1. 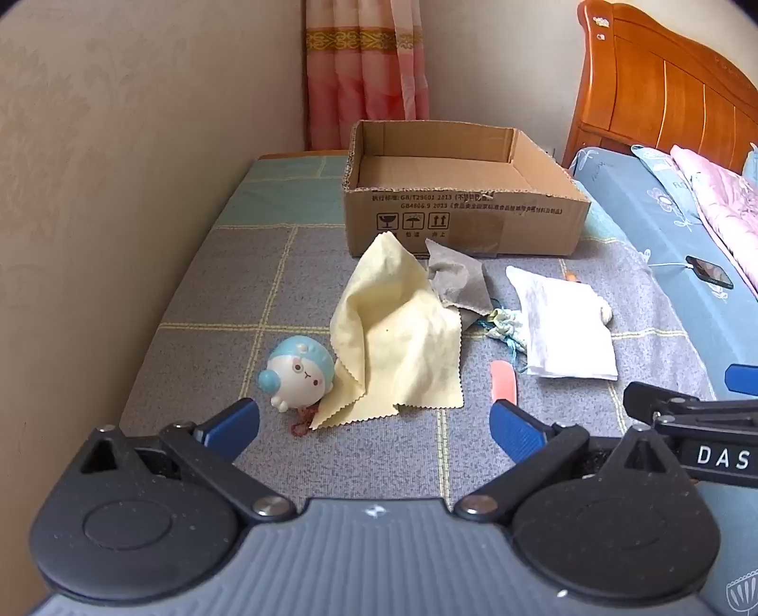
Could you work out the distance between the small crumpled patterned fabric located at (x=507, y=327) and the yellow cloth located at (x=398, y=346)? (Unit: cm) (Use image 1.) about 9cm
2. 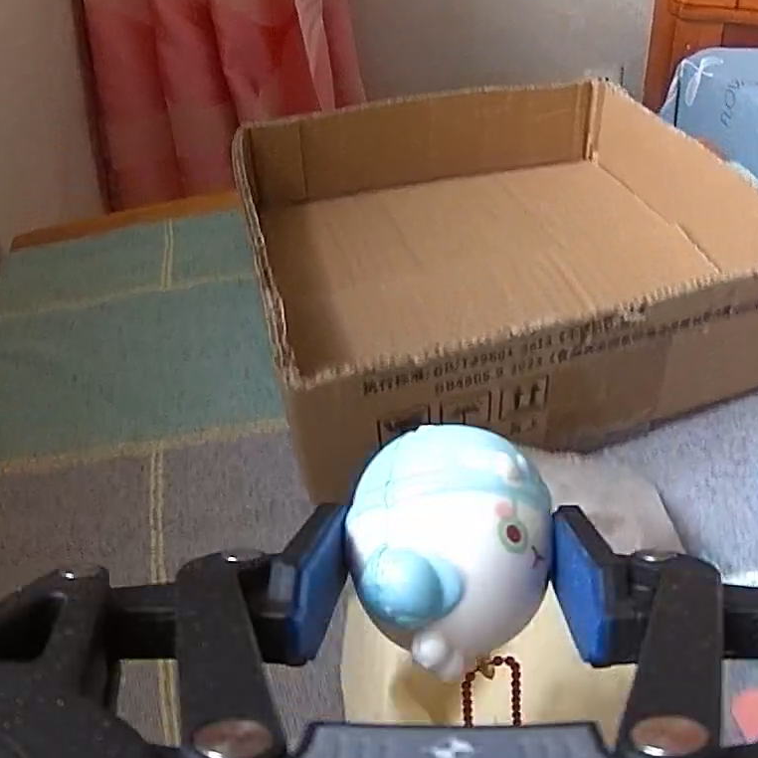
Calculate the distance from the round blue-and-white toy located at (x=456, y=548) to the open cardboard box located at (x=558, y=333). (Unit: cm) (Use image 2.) about 16cm
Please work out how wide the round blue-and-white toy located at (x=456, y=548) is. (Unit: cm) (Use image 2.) about 4cm
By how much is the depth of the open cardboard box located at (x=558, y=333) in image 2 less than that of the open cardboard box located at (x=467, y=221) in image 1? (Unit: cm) 5cm
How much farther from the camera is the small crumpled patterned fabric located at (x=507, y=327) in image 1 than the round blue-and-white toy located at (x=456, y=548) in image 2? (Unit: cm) 15cm
